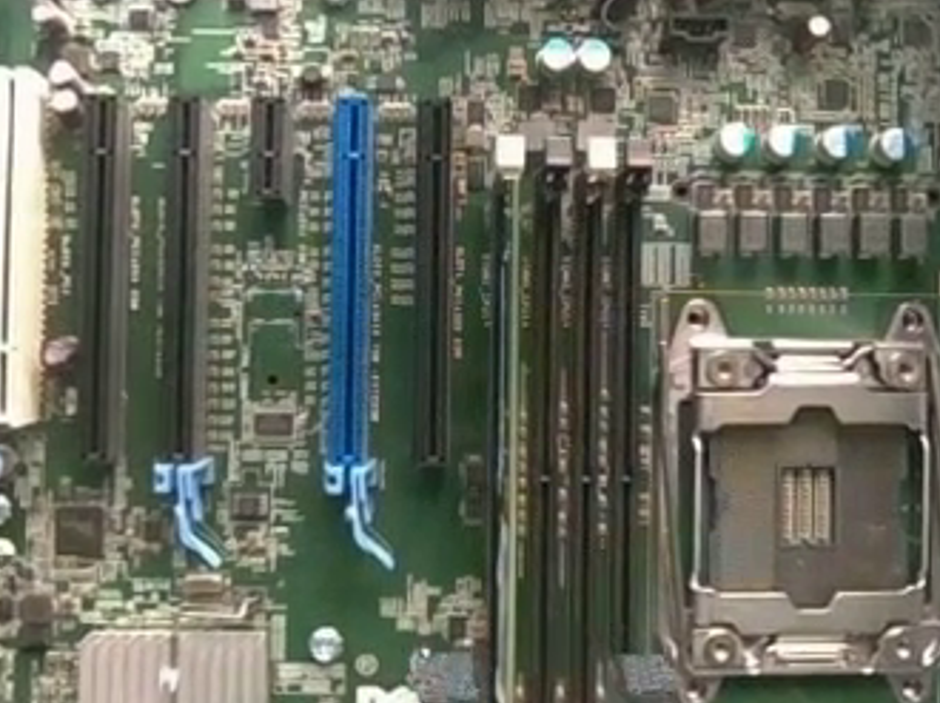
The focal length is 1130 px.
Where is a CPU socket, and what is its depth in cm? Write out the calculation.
Pixel: (793, 522)
Edges: (803, 674), (807, 338)
Span in pixels = √((807 - 803)² + (674 - 338)²) = 336 px
Physical span ≈ 8.5 cm
Distance = focal length · physical span / span in pixels = 1130 · 8.5 / 336 = 28.6 cm
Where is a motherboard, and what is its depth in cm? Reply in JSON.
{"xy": [388, 308], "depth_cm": 28.5}
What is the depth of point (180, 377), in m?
0.276
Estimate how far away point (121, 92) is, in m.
0.282
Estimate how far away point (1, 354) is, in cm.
26.6
